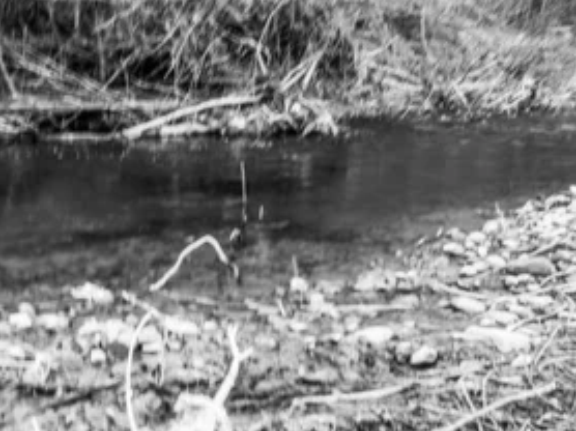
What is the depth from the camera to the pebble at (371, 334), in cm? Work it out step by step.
Edges: (353, 335), (395, 335)
Physical size across the view ~ 17.6 cm
Size in pixels = 395 - 353 = 42 px
Focal length ~ 860 px
Depth = focal length * physical size / size in pixels = 860 * 17.6 / 42 = 360.4 cm
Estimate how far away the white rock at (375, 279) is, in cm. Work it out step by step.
Edges: (353, 286), (393, 279)
Physical size across the view ~ 21.2 cm
Size in pixels = sqrt((393 - 353)**2 + (286 - 279)**2) = 41 px
Depth = focal length * physical size / size in pixels = 860 * 21.2 / 41 = 444.7 cm
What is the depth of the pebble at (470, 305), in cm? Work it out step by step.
Edges: (448, 299), (486, 310)
Physical size across the view ~ 18.0 cm
Size in pixels = sqrt((486 - 448)**2 + (310 - 299)**2) = 40 px
Depth = focal length * physical size / size in pixels = 860 * 18.0 / 40 = 387.0 cm
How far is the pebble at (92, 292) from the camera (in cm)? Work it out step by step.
Edges: (68, 290), (115, 301)
Physical size across the view ~ 23.9 cm
Size in pixels = sqrt((115 - 68)**2 + (301 - 290)**2) = 48 px
Depth = focal length * physical size / size in pixels = 860 * 23.9 / 48 = 428.2 cm
